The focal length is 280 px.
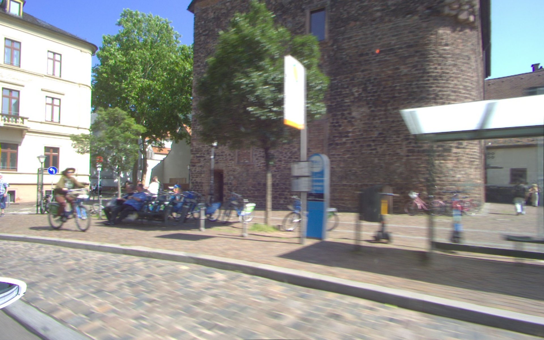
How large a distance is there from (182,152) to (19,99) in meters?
30.6

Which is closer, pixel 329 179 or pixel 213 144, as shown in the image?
pixel 329 179

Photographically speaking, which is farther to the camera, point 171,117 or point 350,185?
point 171,117

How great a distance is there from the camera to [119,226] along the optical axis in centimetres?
834

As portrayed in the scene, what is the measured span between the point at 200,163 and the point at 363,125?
11.4 m

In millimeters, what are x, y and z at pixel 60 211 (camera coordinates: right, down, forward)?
(-5755, 956, 7571)

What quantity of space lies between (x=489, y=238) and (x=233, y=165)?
14.2 meters

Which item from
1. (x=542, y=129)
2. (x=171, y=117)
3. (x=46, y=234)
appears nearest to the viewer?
(x=542, y=129)

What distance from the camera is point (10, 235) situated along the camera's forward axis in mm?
6859

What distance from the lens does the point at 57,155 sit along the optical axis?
24368 millimetres

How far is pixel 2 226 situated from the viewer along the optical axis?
8.27m

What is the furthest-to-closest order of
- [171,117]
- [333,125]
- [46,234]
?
[171,117], [333,125], [46,234]

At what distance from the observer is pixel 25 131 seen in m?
22.2

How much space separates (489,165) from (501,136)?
24.8 metres

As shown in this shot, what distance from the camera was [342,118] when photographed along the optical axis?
1568cm

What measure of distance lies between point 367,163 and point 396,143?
1774 millimetres

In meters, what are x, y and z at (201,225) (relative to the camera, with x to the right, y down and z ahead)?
(-2.20, 1.51, 8.63)

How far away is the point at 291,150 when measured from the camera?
1695cm

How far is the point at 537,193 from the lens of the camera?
20.9m

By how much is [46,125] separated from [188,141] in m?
21.8

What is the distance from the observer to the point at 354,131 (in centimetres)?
1540

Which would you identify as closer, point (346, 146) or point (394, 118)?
point (394, 118)

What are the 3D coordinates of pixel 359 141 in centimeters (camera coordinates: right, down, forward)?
(475, -175, 1514)
